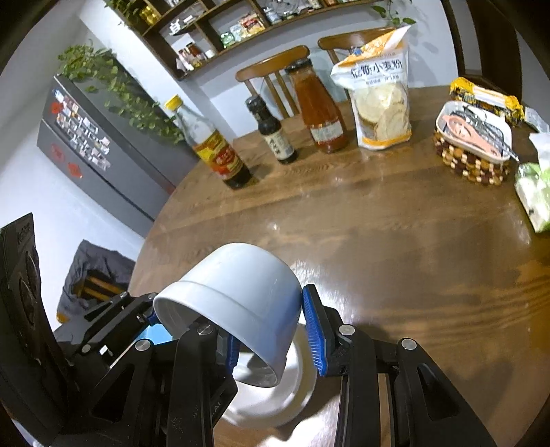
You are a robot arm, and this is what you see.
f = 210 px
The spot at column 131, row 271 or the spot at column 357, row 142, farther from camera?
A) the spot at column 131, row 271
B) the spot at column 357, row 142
A

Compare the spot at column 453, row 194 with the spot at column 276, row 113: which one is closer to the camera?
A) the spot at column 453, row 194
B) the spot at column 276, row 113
A

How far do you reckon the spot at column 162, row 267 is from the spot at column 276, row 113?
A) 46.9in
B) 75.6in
A

